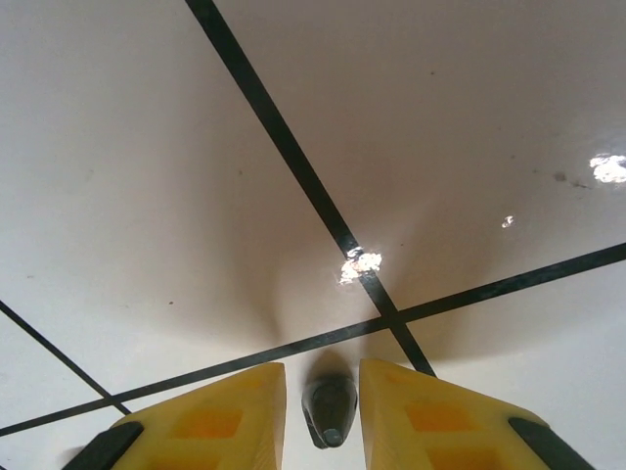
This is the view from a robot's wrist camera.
Input: How far back from the lens is point (169, 76)?
Output: Somewhere near 6.7 centimeters.
Input: Let me check the distance from point (169, 76) to point (304, 122).
Output: About 2.5 centimeters.
Input: Determine whether point (253, 70) is located at a distance greater than 16 centimeters from the camera. Reply YES or NO.
Output: NO
